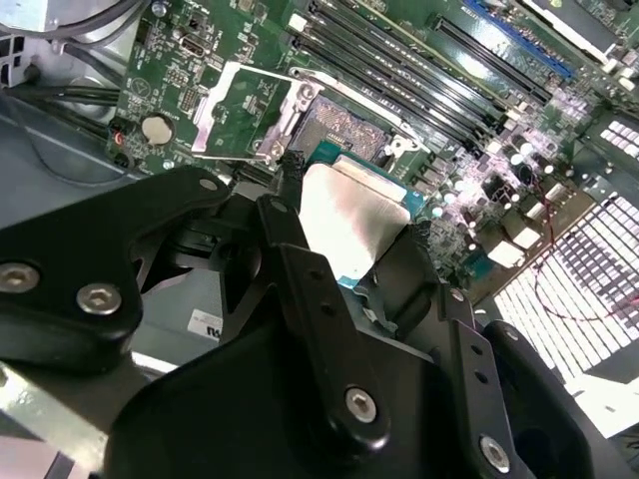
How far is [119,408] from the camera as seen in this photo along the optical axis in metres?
0.057

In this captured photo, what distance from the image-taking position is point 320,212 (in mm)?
146

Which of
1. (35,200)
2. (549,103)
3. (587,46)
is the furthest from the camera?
(549,103)

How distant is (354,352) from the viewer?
2.77 inches

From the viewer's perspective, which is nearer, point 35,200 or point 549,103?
point 35,200

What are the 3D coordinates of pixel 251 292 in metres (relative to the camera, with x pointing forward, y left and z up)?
(0.096, 0.016, -0.013)

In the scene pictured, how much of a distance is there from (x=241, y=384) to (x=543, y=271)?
0.274 m

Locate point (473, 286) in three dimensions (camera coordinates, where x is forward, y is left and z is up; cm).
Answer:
(33.1, -13.1, -4.1)

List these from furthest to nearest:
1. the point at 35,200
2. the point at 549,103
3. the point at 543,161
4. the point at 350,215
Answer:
the point at 543,161 > the point at 549,103 > the point at 35,200 > the point at 350,215

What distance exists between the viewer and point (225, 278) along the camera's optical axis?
0.357ft

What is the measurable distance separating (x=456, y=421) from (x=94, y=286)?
0.215ft

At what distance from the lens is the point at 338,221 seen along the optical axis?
148 millimetres

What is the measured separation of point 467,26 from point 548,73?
0.203 feet

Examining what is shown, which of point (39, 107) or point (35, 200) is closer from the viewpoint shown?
point (35, 200)

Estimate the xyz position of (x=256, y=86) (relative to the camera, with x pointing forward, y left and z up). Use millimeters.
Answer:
(257, 40, 98)

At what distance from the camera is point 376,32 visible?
23.3 cm

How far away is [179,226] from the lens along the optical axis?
0.316 feet

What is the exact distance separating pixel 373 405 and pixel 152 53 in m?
0.258

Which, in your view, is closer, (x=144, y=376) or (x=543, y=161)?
(x=144, y=376)

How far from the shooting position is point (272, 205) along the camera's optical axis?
0.356 feet

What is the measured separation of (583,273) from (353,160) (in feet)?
0.648

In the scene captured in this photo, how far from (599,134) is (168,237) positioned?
0.933 ft

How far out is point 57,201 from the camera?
0.238 metres
